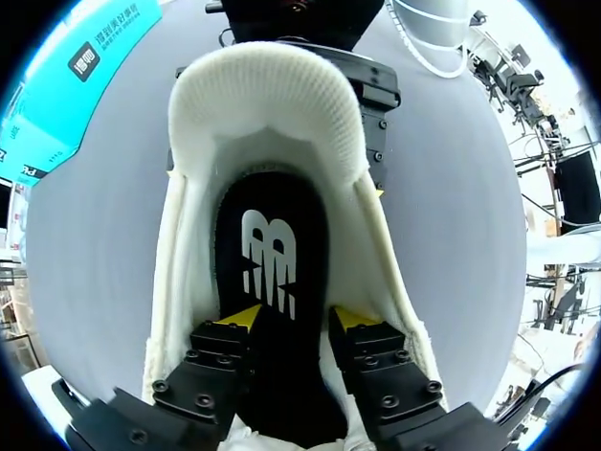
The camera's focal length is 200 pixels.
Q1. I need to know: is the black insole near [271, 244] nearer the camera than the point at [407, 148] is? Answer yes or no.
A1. Yes.

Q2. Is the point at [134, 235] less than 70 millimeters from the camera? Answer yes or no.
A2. No.

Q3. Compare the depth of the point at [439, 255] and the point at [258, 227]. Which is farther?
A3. The point at [439, 255].

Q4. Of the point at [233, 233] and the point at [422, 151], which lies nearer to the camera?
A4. The point at [233, 233].

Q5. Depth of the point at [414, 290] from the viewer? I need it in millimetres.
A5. 144 millimeters.

